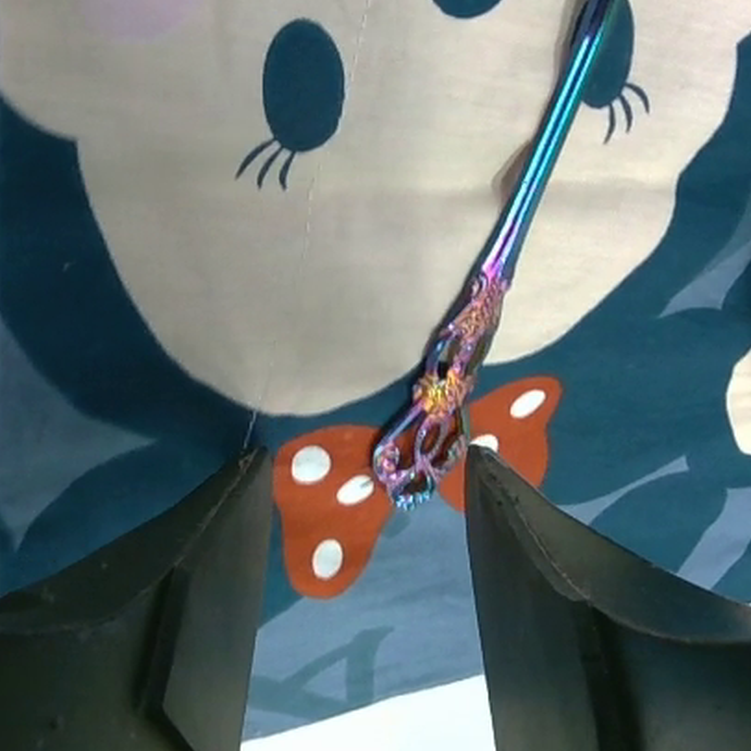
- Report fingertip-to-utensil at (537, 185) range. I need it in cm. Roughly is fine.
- Around 6 cm to the utensil at (537, 185).
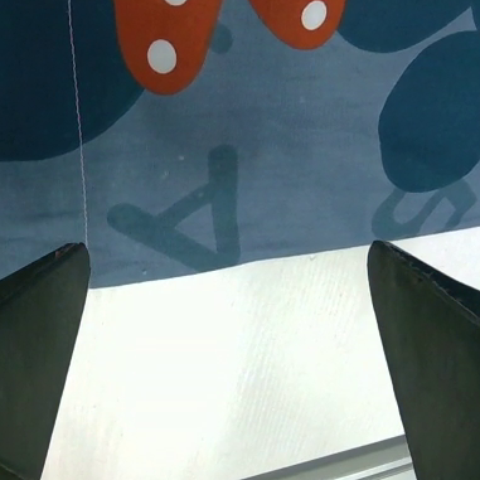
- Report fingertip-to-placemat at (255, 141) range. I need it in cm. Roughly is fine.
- Around 5 cm to the placemat at (255, 141).
